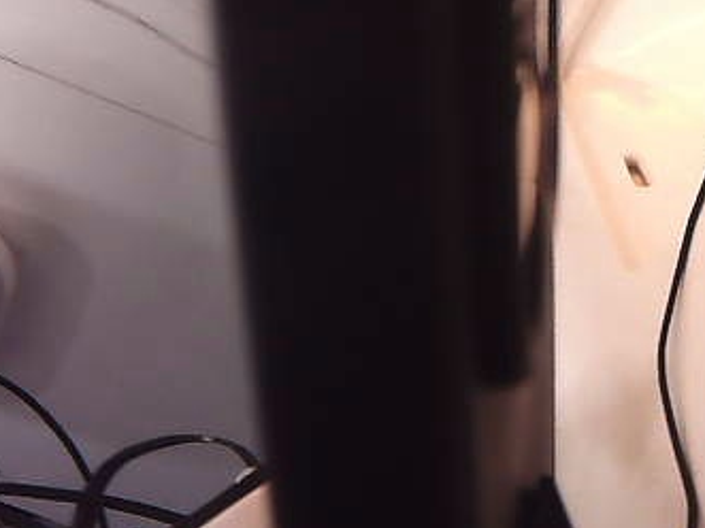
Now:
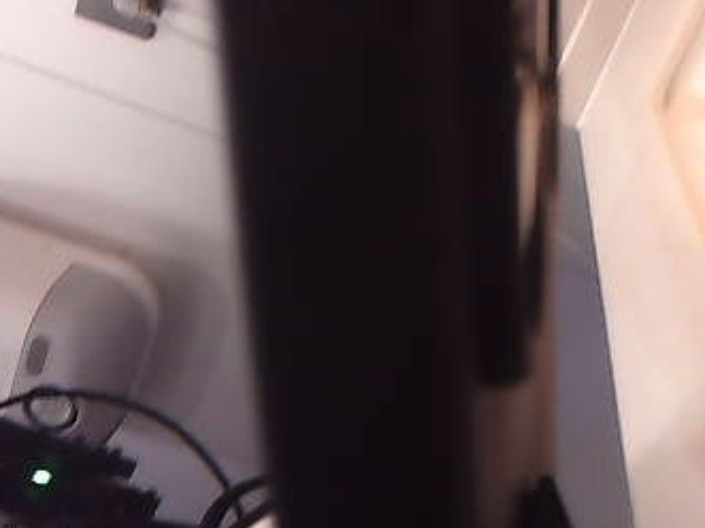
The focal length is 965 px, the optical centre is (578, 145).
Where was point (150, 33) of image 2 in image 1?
out of view
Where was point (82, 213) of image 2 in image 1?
out of view
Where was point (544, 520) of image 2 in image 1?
on the gripper
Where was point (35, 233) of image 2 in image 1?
out of view
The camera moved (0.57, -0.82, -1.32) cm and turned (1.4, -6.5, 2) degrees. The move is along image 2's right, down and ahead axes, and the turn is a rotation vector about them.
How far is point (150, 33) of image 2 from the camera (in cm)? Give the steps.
Match in image 1: out of view, so can't triangulate
Estimated depth ~ 112.7 cm
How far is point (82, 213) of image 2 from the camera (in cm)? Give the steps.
Match in image 1: out of view, so can't triangulate
Estimated depth ~ 119.9 cm
